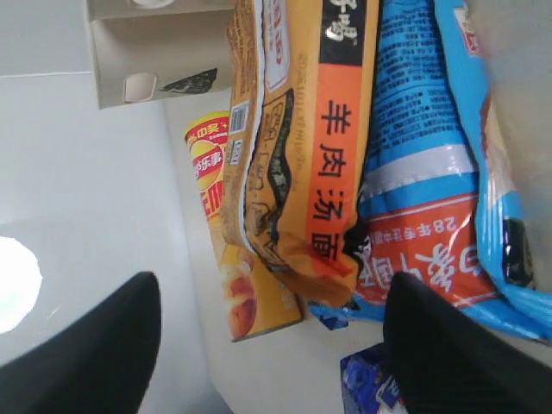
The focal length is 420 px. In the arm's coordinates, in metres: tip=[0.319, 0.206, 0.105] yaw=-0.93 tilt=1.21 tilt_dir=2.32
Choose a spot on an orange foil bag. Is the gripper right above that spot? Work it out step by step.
Orange foil bag: at (304, 53)
Going straight down, the gripper lands at: (481, 251)
Gap right in the picture ≈ -0.055 m
Gap up in the picture ≈ 0.058 m
Picture right, in the arm's axes = (cos(yaw), sin(yaw)) = (cos(-0.93), sin(-0.93)) = (0.598, -0.802)
Picture up, in the arm's axes = (-sin(yaw), cos(yaw)) = (0.802, 0.598)
Move = gap right × picture right + gap up × picture up = -0.055 × (0.598, -0.802) + 0.058 × (0.802, 0.598) = (0.014, 0.079) m
Target = tip + move = (0.319, 0.206) + (0.014, 0.079) = (0.333, 0.285) m
Length of the move = √(0.014² + 0.079²) = 0.080 m
Lined up (within 0.02 m)? 0.080 ≥ 0.02, so no
